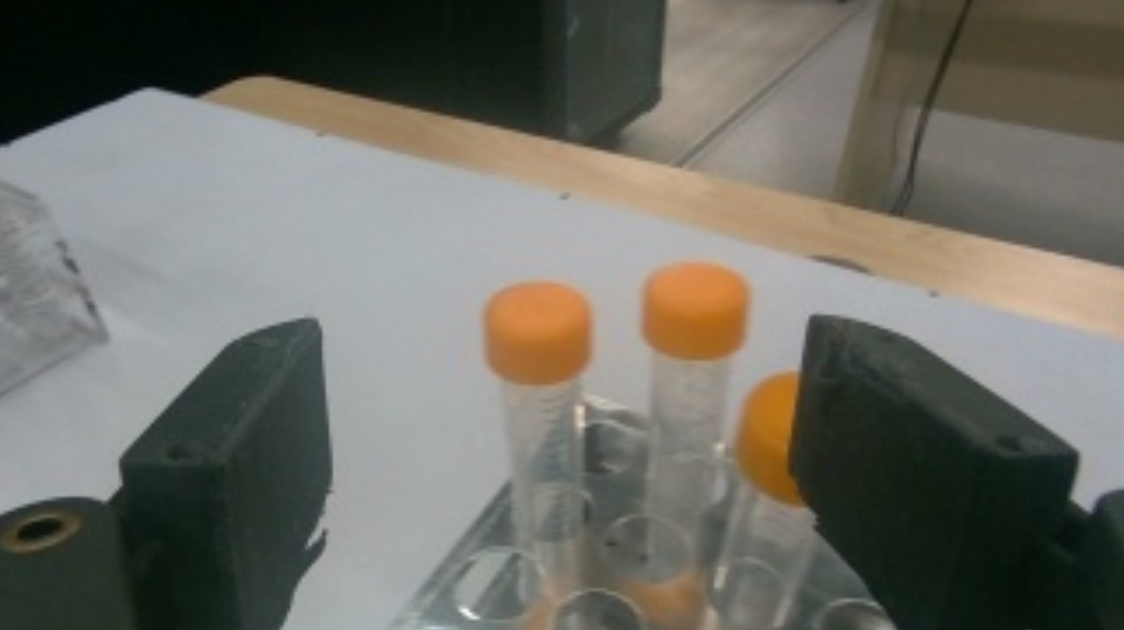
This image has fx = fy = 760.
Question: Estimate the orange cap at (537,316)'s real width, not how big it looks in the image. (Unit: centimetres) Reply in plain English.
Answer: The breadth of the orange cap at (537,316) is about 1.9 centimetres.

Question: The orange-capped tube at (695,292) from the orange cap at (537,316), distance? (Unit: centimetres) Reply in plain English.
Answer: From the orange-capped tube at (695,292) to the orange cap at (537,316) it is 3.2 centimetres.

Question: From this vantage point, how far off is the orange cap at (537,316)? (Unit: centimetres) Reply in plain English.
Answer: The distance from the camera to the orange cap at (537,316) comes out to 14.3 centimetres.

